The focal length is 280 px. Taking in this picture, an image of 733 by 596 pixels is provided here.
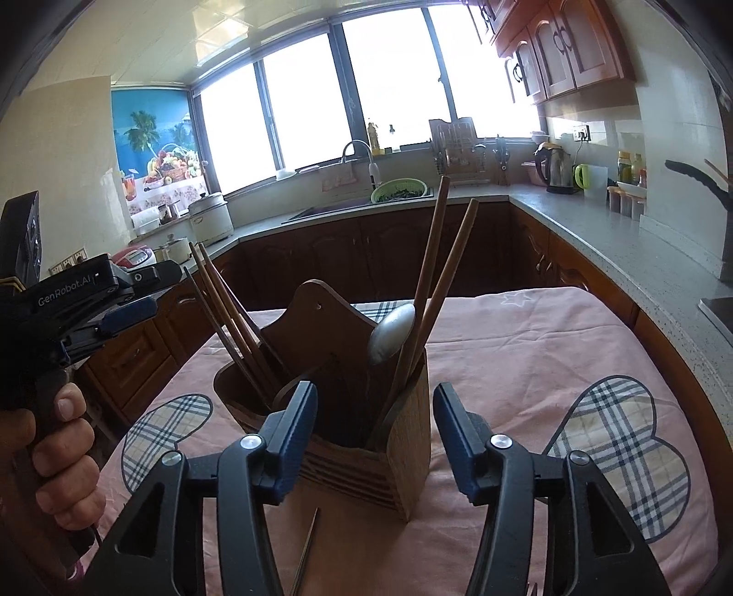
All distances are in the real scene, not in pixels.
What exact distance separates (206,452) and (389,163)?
1798 millimetres

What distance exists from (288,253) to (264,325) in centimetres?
99.3

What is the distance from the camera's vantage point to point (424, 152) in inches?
61.44

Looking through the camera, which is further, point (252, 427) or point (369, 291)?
point (369, 291)

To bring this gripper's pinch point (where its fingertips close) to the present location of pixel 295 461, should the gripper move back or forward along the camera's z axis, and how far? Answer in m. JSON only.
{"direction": "back", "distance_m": 0.050}

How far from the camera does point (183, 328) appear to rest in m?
1.04

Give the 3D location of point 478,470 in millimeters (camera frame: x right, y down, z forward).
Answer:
(30, 44, 67)

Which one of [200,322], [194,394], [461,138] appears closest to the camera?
[194,394]

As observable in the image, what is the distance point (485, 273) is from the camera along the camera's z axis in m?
1.31

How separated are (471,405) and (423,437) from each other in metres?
0.11

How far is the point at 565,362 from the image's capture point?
0.28 metres

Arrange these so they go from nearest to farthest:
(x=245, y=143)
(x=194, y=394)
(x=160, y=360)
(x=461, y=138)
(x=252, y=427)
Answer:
(x=252, y=427)
(x=194, y=394)
(x=160, y=360)
(x=461, y=138)
(x=245, y=143)

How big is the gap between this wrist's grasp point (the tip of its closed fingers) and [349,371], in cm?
7.4

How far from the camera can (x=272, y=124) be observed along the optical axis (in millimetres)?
1686

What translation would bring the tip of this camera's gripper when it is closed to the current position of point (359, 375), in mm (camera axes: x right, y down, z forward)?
(-10, 7, 69)

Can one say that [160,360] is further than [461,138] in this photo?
No

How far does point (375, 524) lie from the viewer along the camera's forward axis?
180 millimetres

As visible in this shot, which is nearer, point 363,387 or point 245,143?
point 363,387

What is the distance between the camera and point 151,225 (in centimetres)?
126.2

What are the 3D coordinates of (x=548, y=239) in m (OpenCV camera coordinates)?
(0.532, -0.227, 0.711)

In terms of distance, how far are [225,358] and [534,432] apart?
0.47m

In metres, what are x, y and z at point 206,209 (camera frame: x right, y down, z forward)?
(-0.976, -0.620, 1.376)

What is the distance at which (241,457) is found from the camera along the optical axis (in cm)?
6.6

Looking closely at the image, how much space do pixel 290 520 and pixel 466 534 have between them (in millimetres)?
146

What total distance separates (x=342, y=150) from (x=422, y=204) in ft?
2.70

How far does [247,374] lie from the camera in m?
0.19

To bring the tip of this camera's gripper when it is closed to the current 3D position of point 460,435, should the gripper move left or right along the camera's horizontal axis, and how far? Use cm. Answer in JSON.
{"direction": "right", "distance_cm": 2.6}
